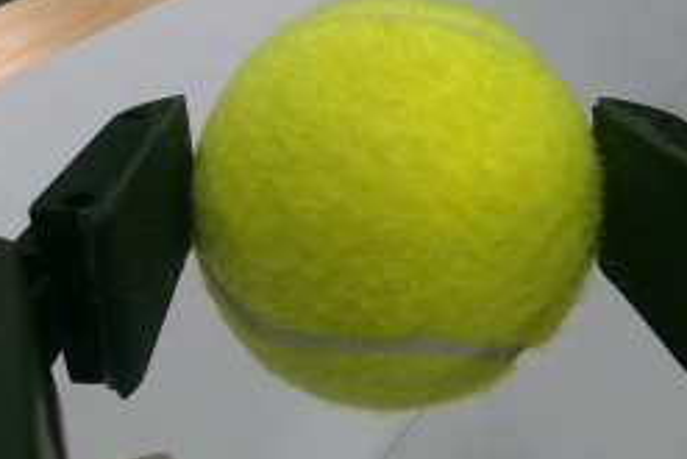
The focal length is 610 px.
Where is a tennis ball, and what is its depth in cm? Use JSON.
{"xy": [396, 198], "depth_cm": 6.5}
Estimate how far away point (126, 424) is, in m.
0.232
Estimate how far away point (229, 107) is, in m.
0.080
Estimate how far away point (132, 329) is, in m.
0.078
